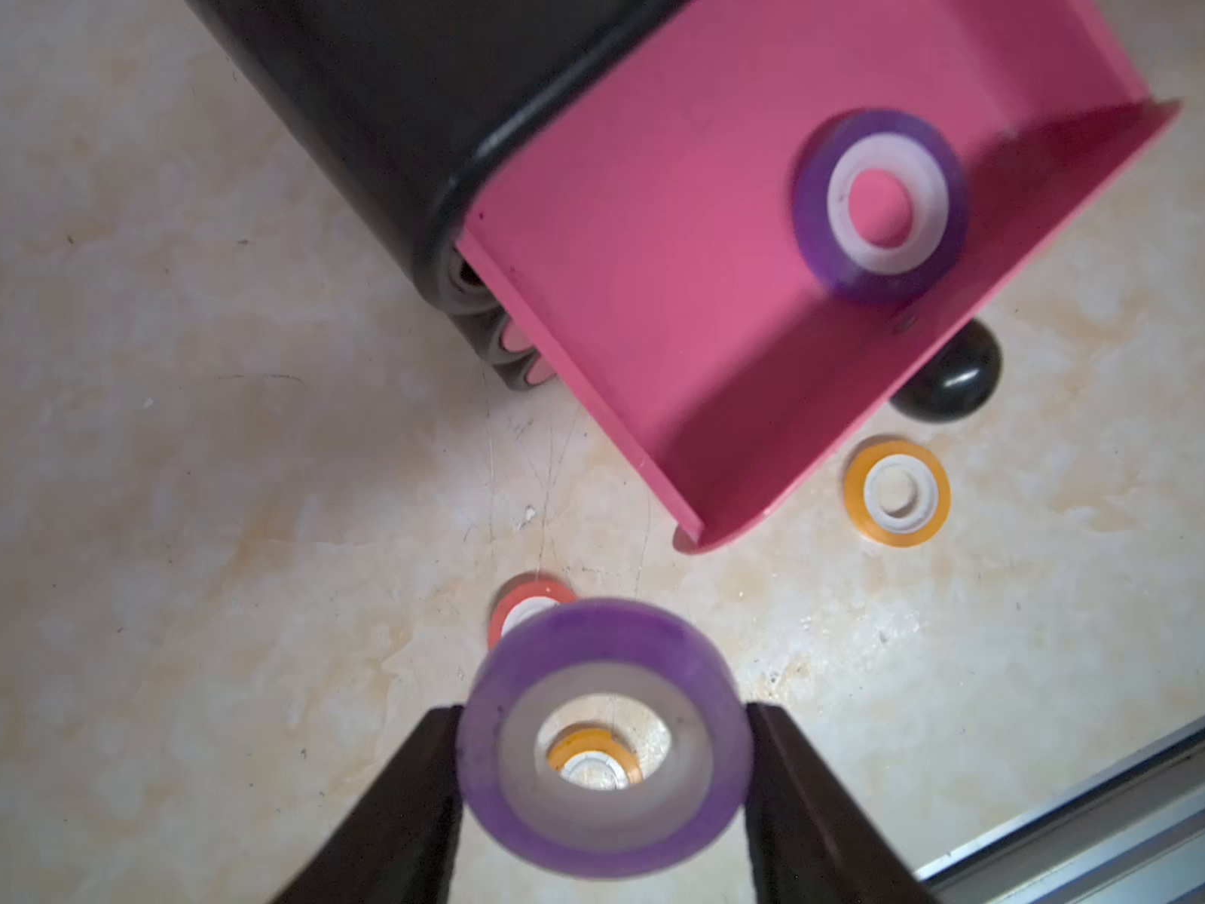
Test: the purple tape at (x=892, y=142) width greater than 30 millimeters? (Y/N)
Y.
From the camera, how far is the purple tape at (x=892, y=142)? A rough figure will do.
156 millimeters.
